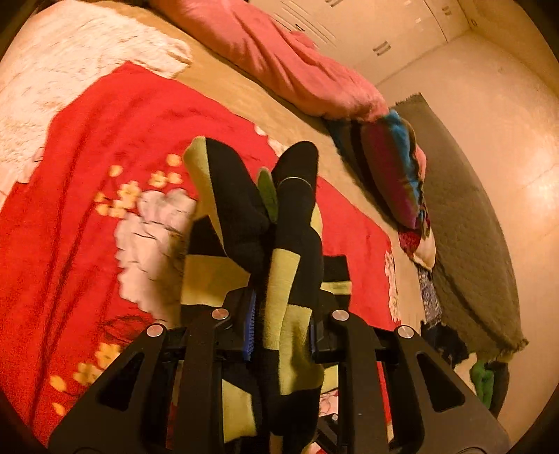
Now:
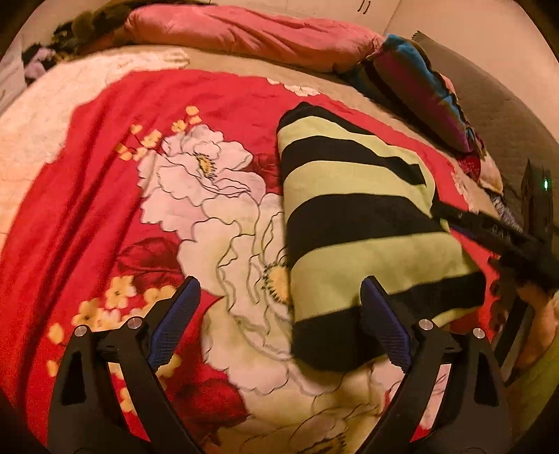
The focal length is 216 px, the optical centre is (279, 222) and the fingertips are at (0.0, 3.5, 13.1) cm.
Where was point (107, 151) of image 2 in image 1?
[84, 196]
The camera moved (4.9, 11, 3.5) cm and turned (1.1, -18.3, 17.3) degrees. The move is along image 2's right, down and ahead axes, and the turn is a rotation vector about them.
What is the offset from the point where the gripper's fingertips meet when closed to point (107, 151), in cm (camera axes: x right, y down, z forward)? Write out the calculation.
Same point in image 1: (84, 196)
Lens distortion: too large to triangulate
Depth by eye ~ 17.3 cm
Right of the camera ~ -19.3 cm
Down from the camera ~ -8.0 cm
Offset = (right, down, depth) - fingertips = (-19.3, -8.0, 17.3) - (0.0, 3.5, 13.1) = (-19.3, -11.5, 4.2) cm
Between the fingers? no
